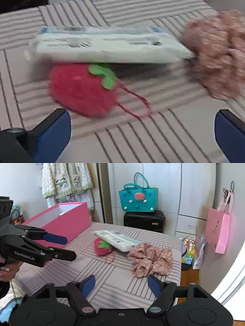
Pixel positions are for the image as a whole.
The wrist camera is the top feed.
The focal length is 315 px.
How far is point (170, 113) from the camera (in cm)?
26.3
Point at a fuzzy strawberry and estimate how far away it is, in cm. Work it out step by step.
Pixel: (83, 90)
Endpoints: (100, 117), (100, 65)
Apparent span = 117 - 65 = 52 px
True span: about 4.1 cm
Depth = focal length * true span / apparent span = 315 * 4.1 / 52 = 24.8 cm
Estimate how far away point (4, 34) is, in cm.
32.8
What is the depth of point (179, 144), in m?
0.238
